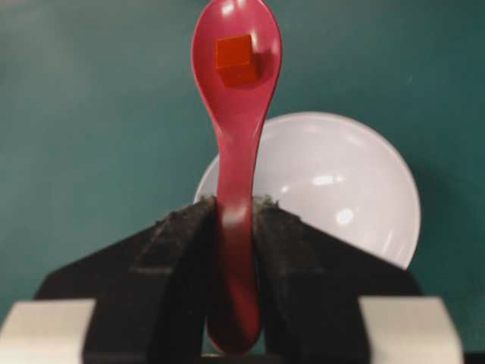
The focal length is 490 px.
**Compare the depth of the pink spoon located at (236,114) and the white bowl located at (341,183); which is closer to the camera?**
The pink spoon

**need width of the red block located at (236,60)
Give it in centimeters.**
About 1.3 centimeters

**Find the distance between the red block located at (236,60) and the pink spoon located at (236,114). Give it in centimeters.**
About 1.8 centimeters

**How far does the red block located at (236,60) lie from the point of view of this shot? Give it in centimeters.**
About 16.3 centimeters

